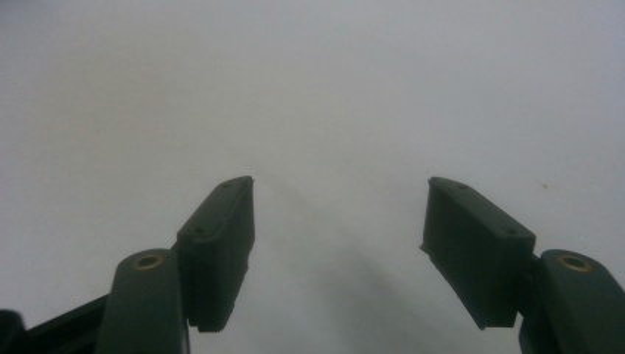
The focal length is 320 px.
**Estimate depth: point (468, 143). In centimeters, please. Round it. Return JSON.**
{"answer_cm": 19}

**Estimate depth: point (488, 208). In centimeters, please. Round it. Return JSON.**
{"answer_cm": 8}

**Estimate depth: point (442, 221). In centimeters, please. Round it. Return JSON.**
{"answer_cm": 9}

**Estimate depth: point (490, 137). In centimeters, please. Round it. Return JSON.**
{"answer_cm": 20}

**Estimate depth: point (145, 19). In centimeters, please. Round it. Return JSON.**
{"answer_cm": 29}

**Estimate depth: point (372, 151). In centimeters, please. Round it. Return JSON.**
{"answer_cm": 19}

